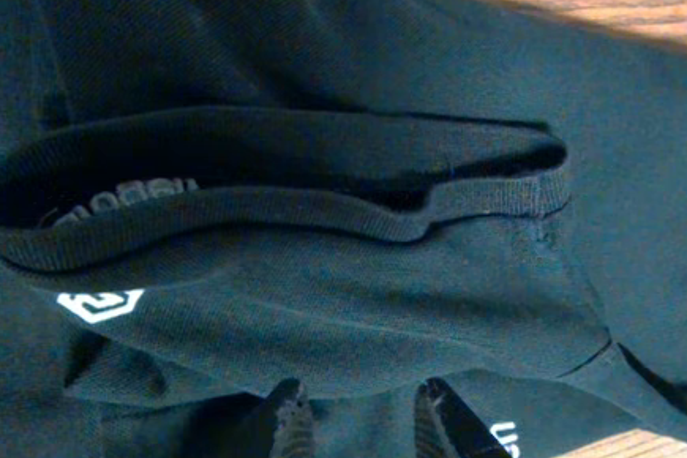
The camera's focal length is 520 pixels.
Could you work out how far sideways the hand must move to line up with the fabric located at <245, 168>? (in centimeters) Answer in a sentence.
To line the gripper up with the fabric located at <245, 168>, it needs to move 3.3 centimeters to the left.
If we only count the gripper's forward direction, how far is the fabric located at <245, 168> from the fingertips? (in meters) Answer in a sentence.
The approach depth from the fingertips to the fabric located at <245, 168> is about 0.065 meters.
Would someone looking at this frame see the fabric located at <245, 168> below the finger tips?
No.
